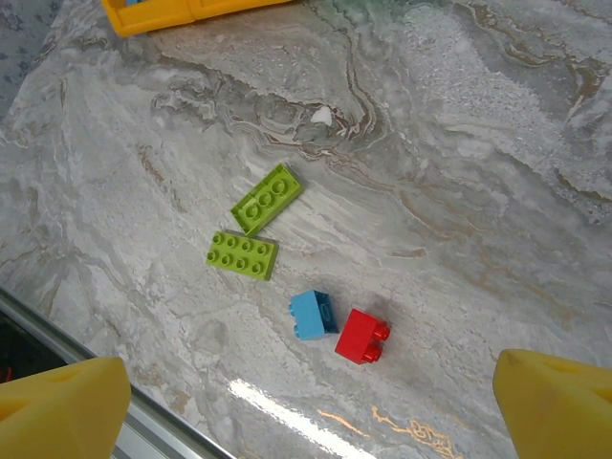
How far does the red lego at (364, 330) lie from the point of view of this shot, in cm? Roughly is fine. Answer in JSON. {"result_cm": 25}
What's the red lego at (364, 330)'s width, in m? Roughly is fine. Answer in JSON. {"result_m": 0.03}
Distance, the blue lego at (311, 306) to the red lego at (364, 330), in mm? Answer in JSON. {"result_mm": 41}
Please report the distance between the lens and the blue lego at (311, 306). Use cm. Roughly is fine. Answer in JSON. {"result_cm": 26}
